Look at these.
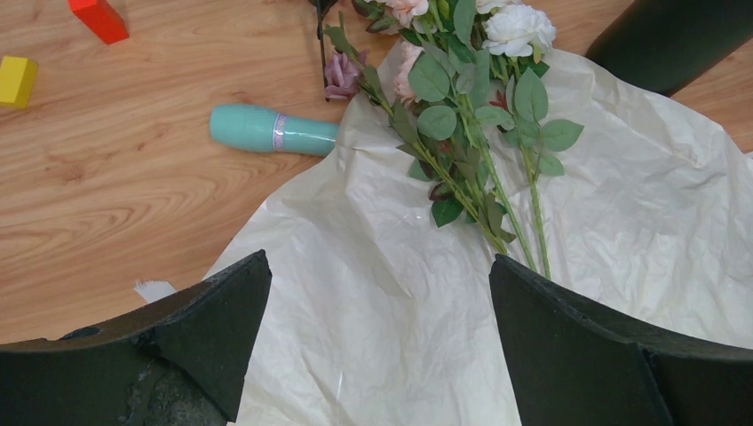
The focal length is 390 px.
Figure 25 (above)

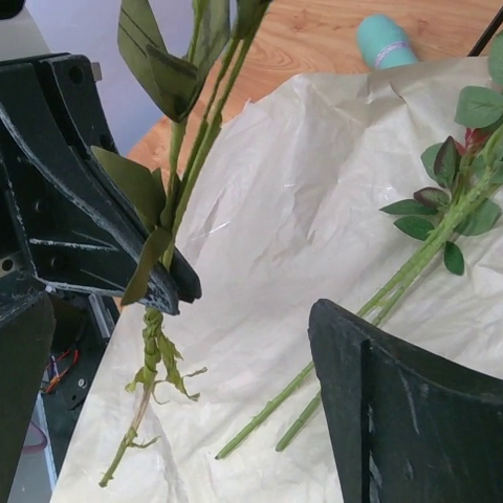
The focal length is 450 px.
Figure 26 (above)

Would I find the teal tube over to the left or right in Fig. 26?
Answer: right
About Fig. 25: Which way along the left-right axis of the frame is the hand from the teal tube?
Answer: right
